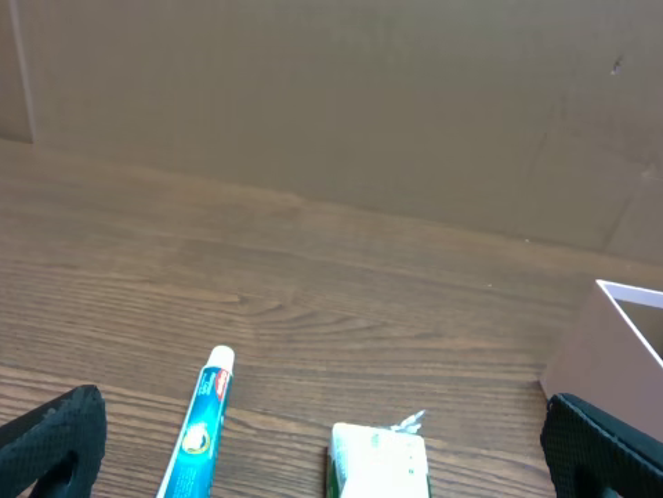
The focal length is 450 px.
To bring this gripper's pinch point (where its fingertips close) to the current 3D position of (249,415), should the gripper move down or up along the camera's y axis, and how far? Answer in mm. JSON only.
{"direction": "down", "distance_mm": 75}

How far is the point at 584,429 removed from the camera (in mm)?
82

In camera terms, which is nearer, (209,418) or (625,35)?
(209,418)

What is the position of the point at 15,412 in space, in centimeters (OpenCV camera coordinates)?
(-18.9, 9.8, 26.4)

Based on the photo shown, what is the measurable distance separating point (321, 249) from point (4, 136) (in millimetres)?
477

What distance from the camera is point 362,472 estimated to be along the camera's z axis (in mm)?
242

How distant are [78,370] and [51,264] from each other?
13.7 centimetres

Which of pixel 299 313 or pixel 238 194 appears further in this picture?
pixel 238 194

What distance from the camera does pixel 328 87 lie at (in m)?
0.548

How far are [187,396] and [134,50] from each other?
44.2 centimetres

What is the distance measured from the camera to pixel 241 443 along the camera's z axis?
27.5 centimetres

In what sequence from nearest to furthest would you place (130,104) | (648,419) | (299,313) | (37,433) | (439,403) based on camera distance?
(37,433) → (648,419) → (439,403) → (299,313) → (130,104)

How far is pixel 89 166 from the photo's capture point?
57.8 centimetres

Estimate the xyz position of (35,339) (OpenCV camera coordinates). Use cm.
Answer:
(-21.2, 6.5, 31.6)

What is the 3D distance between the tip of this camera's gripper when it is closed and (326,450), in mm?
210

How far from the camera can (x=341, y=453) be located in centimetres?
25.2

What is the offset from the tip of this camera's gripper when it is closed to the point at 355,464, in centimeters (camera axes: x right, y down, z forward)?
(1.5, 8.4, 15.0)

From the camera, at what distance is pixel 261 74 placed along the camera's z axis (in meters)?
0.545

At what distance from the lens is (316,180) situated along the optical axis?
61.0 centimetres

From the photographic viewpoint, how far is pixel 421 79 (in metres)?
0.536

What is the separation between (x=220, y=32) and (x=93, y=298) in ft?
1.121

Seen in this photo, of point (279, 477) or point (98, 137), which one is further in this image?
point (98, 137)

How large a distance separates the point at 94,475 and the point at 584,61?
0.604 m

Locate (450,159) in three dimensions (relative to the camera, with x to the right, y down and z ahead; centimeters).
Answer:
(15.5, -11.6, 58.4)

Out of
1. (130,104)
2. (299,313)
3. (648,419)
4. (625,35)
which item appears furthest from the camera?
(130,104)

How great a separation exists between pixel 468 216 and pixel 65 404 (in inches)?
23.49

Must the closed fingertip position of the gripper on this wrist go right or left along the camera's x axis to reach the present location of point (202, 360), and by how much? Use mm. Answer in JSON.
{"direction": "left", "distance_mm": 93}
